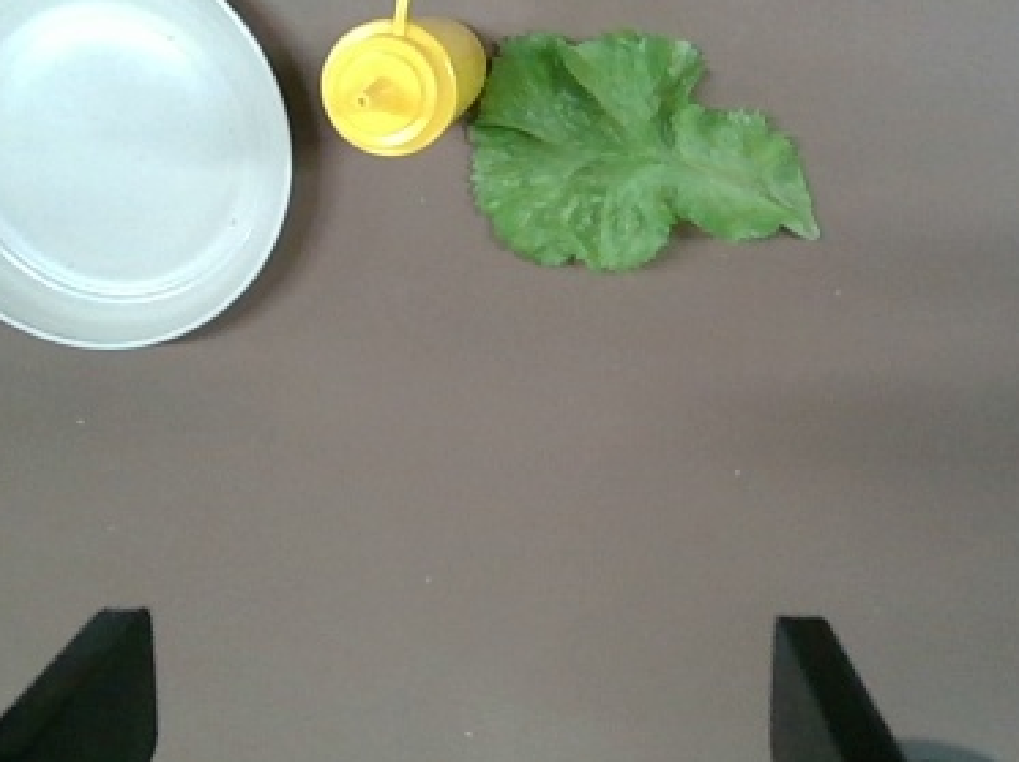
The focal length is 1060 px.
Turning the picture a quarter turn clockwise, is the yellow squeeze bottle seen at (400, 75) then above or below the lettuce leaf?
Above.

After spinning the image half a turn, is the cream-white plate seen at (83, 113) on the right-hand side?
Yes.

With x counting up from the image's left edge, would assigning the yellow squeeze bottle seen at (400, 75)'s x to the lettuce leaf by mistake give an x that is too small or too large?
Too small.

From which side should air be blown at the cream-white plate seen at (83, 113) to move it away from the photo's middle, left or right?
Right.

